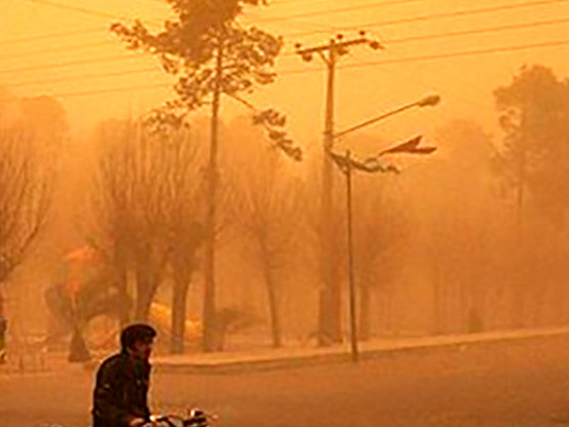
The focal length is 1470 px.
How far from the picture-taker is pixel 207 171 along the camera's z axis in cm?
5467

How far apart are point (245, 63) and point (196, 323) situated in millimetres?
12311

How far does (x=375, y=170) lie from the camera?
44243mm

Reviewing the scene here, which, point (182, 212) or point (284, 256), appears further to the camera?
point (284, 256)

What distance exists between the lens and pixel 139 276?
162 feet

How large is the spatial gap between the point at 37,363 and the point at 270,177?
3165cm

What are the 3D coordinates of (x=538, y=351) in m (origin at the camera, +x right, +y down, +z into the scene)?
(8.95, 4.88, 52.93)

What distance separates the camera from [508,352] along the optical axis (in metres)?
52.6

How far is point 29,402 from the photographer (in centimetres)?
2817

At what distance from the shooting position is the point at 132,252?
4978 cm

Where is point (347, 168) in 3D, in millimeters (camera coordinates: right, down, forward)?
(1808, -1312, 42816)

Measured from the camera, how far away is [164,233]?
1984 inches

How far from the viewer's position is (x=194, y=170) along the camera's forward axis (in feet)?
209

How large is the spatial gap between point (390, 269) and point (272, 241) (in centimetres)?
807

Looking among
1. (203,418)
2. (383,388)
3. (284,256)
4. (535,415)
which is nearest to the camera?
(203,418)

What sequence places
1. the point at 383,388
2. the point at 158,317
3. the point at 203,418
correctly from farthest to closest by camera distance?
the point at 158,317 > the point at 383,388 > the point at 203,418

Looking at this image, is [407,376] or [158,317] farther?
[158,317]

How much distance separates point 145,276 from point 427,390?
20027 mm

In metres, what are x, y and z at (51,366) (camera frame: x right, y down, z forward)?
(-6.84, 4.52, 42.88)

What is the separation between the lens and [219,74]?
5697cm

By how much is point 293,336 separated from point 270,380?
4000cm

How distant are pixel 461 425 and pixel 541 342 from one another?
4092cm

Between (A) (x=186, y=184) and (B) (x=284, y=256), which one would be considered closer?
(A) (x=186, y=184)
